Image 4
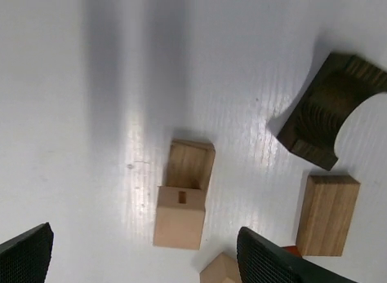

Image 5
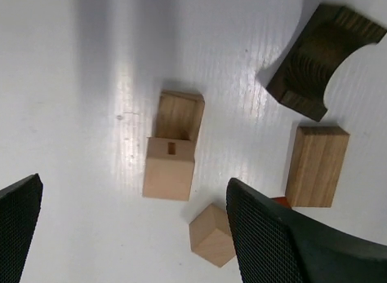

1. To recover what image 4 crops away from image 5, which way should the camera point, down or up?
Down
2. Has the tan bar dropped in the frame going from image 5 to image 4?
Yes
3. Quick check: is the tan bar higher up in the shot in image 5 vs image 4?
Yes
